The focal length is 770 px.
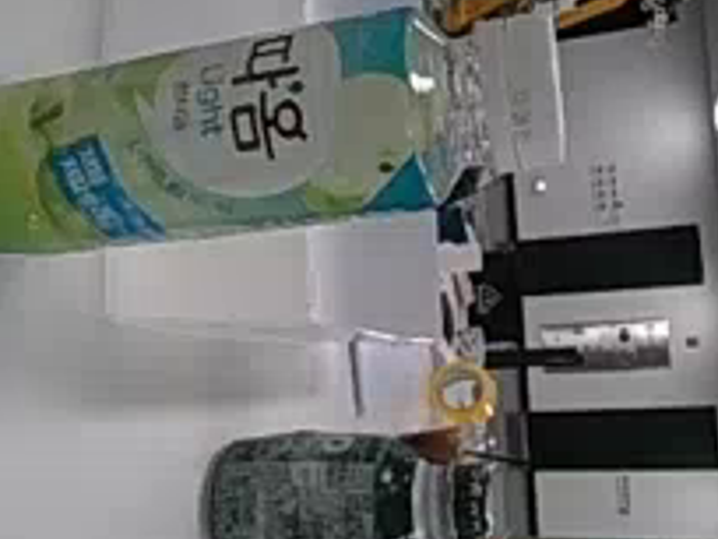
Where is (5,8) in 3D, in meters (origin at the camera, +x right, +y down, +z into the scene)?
(-0.123, -0.091, 0.262)

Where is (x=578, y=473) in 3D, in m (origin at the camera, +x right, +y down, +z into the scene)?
(1.744, 1.630, 6.126)

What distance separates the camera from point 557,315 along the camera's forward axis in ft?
20.184

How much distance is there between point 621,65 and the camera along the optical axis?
6.317m

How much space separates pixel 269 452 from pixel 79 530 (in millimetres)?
102

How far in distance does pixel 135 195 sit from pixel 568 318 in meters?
6.202

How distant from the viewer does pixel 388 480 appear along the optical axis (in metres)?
0.320

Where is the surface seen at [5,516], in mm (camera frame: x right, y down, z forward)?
(-113, 79, 238)

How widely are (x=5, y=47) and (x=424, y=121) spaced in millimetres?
160

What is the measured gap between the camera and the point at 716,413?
6.200 metres

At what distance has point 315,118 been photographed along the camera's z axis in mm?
187

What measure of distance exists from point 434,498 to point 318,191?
0.178 metres

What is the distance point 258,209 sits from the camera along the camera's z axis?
0.204m

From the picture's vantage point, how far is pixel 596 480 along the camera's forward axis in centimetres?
612.0

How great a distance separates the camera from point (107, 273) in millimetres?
293

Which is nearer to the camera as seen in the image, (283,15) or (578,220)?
(283,15)

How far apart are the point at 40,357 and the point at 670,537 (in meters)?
6.884

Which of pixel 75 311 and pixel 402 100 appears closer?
pixel 402 100

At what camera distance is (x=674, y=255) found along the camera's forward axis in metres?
6.099

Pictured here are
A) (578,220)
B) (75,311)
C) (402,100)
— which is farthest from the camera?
(578,220)

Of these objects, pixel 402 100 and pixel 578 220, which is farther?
pixel 578 220

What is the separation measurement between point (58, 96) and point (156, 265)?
127 mm

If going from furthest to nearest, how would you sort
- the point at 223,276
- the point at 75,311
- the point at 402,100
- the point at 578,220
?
the point at 578,220
the point at 223,276
the point at 75,311
the point at 402,100
